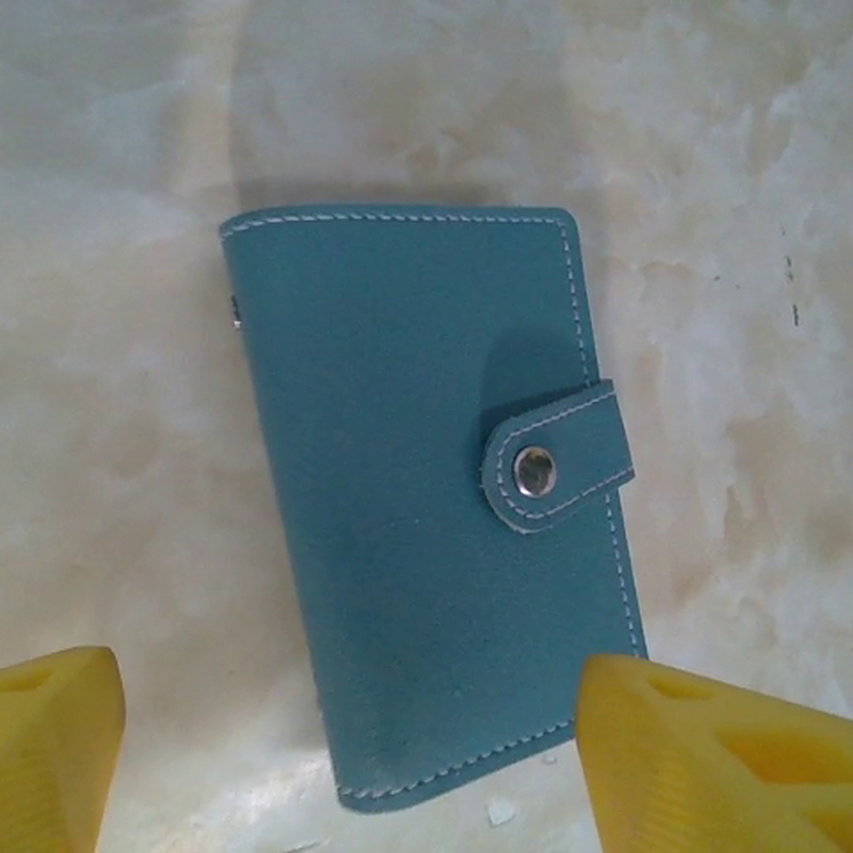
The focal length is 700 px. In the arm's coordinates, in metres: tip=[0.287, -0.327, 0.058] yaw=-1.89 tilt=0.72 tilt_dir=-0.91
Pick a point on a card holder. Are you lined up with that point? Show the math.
Card holder: pixel (427, 498)
Spot straight below the gripper: (250, 639)
Error right in the picture ≈ 0.025 m
Error up in the picture ≈ 0.026 m
Picture right, in the arm's axes = (cos(yaw), sin(yaw)) = (cos(-1.89), sin(-1.89)) = (-0.314, -0.949)
Picture up, in the arm's axes = (-sin(yaw), cos(yaw)) = (0.949, -0.314)
Move = error right · picture right + error up · picture up = 0.025 · (-0.314, -0.949) + 0.026 · (0.949, -0.314) = (0.017, -0.032) m
New position = tip + move = (0.287, -0.327) + (0.017, -0.032) = (0.304, -0.359) m
Length of the move = √(0.017² + (-0.032)²) = 0.036 m
Lined up (within 0.02 m)? 0.036 ≥ 0.02, so no
